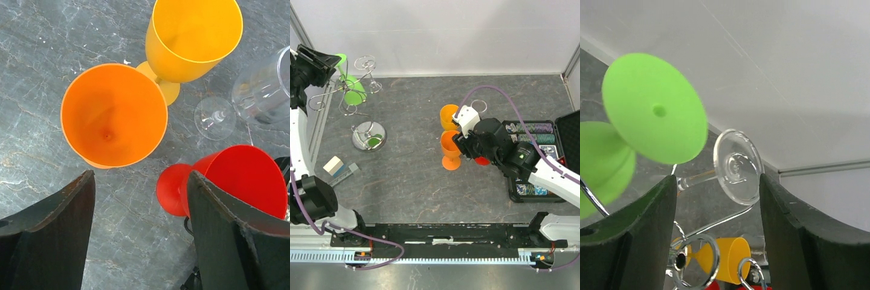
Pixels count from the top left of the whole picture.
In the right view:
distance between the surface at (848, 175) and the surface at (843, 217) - 0.160 metres
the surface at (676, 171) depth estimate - 0.635 metres
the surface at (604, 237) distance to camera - 0.064 metres
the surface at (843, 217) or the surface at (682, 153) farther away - the surface at (843, 217)
